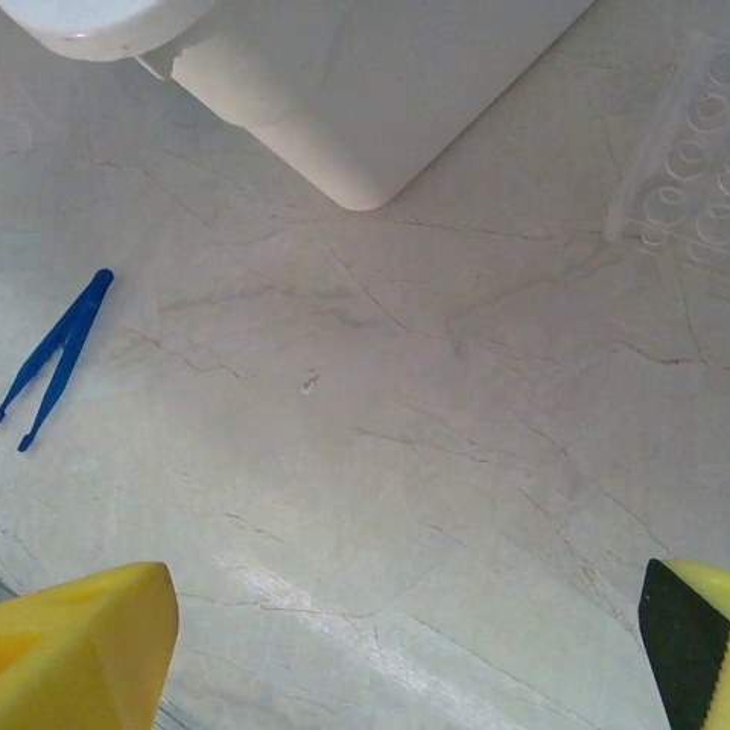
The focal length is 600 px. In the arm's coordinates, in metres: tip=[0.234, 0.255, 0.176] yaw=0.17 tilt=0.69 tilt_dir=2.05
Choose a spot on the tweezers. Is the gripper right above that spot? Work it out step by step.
Tweezers: pixel (69, 333)
Where the gripper would land: (504, 523)
Offset right in the picture: about -0.228 m
Offset up in the picture: about 0.098 m
Picture right, in the arm's axes = (cos(yaw), sin(yaw)) = (cos(0.17), sin(0.17)) = (0.986, 0.169)
Picture up, in the arm's axes = (-sin(yaw), cos(yaw)) = (-0.169, 0.986)
Move = offset right * picture right + offset up * picture up = -0.228 * (0.986, 0.169) + 0.098 * (-0.169, 0.986) = (-0.241, 0.058) m
Target = tip + move = (0.234, 0.255) + (-0.241, 0.058) = (-0.007, 0.313) m
Length of the move = sqrt((-0.241)^2 + 0.058^2) = 0.248 m
Lined up (within 0.02 m)? 0.248 >= 0.02, so no
